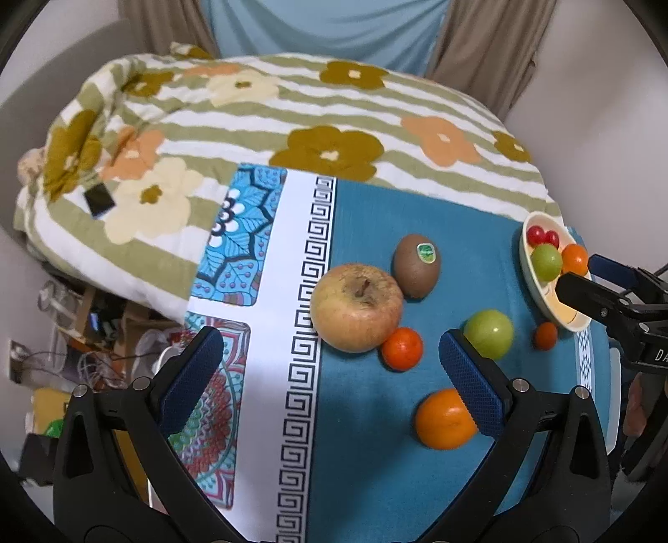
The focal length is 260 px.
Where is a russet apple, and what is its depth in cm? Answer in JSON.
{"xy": [357, 307], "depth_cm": 17.6}
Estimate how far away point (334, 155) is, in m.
0.62
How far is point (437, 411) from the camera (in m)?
0.17
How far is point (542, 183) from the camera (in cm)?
68.6
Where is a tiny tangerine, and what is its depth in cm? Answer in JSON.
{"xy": [546, 335], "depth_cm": 22.2}
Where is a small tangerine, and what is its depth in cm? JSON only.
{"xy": [402, 349], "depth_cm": 19.7}
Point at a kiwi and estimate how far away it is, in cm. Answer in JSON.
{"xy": [416, 266], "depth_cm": 23.3}
